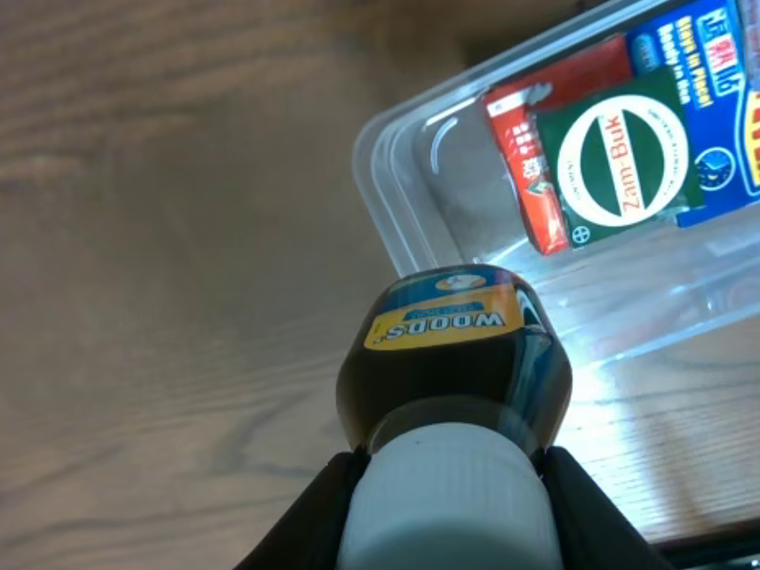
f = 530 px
<question>Versus the bottle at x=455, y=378, is the container at x=662, y=282 further right or further left in the image?</question>
<answer>right</answer>
<question>which direction does the small green box at x=615, y=142 have to move sideways to be centered in the pic?</question>
<answer>left</answer>
<question>Is the small green box at x=615, y=142 too wide for a 7 cm grip? (Y/N)</question>
<answer>N</answer>
<question>Imagine the robot picked up the bottle and placed it at the small green box at x=615, y=142. Would it have moved the object closer to the camera or farther from the camera?</question>
<answer>farther</answer>
<question>Compared to the small green box at x=615, y=142, which way vertically is the container at x=662, y=282 in the image, down or up?</question>
<answer>down</answer>
<question>Using the bottle as the baseline, is the container at x=662, y=282 farther from the camera or closer to it?</question>
<answer>farther</answer>
<question>For moving the container at x=662, y=282 to the bottle, state the direction in the image: up or down.</question>
<answer>down</answer>
